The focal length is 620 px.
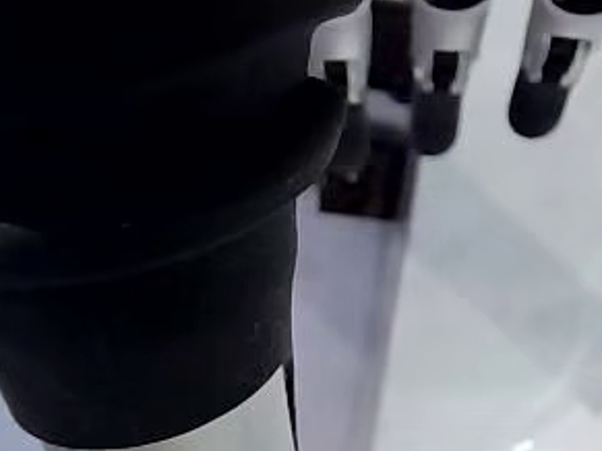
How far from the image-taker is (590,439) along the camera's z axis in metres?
0.254

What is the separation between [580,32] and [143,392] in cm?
11.1

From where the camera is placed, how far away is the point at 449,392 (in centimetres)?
28.7

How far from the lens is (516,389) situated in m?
0.277

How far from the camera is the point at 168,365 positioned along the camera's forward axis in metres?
0.061

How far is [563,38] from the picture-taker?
127mm

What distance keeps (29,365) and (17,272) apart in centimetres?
1.1

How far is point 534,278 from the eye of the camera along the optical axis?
10.36 inches

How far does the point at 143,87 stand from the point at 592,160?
235 millimetres

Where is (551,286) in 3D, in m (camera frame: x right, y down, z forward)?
(0.109, 0.027, 0.261)

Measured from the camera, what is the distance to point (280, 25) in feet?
0.169

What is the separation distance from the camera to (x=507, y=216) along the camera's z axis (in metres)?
0.261

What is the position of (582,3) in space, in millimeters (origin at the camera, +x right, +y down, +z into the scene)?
(52, -41, 110)

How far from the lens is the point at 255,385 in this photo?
2.64 inches

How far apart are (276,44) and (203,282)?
2.2 cm

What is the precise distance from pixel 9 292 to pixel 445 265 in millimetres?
236

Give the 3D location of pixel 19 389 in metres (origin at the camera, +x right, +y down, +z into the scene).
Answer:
(-0.026, 0.016, 0.064)
